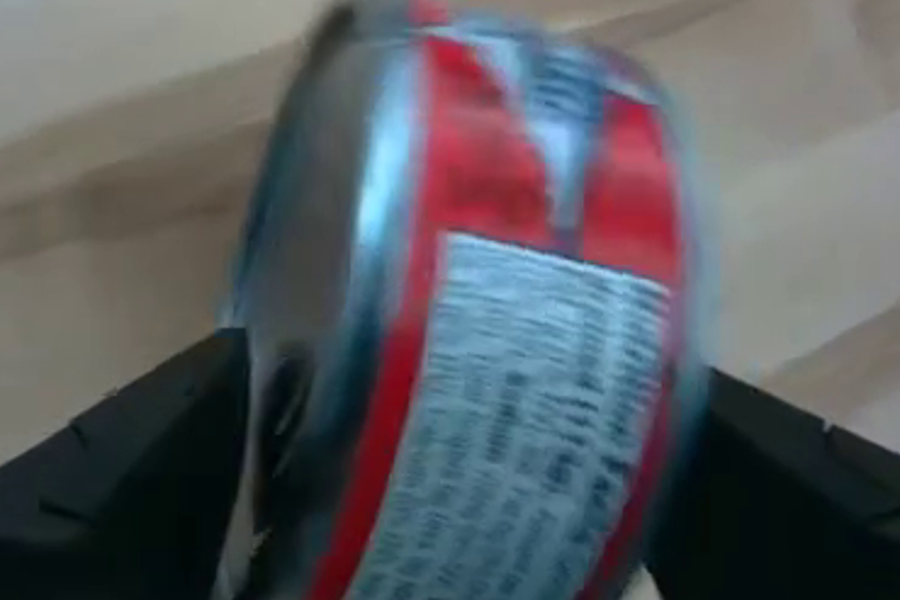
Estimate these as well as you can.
In the camera on the hand, the short can at pixel <509, 334> is how much up or down from the gripper center line?
Up 0.9 in
